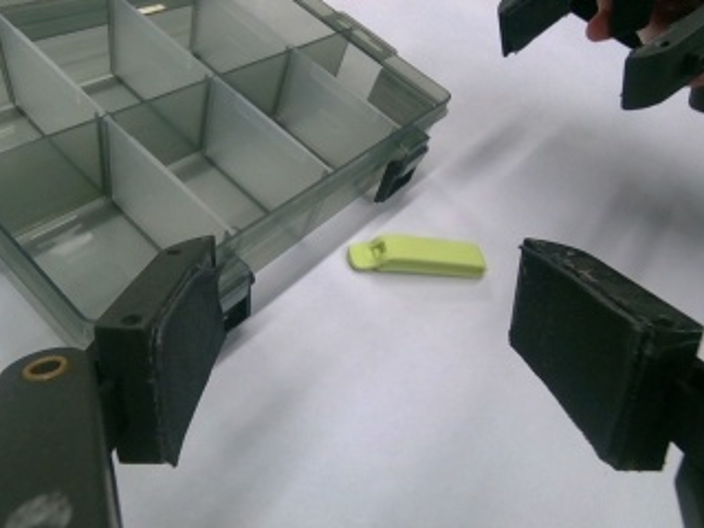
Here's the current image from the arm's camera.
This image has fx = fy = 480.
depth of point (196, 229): 150 mm.
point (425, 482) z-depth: 161 mm.
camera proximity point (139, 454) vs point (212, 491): Point (139, 454).
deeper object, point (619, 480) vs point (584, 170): Point (584, 170).
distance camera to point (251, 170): 197 mm.
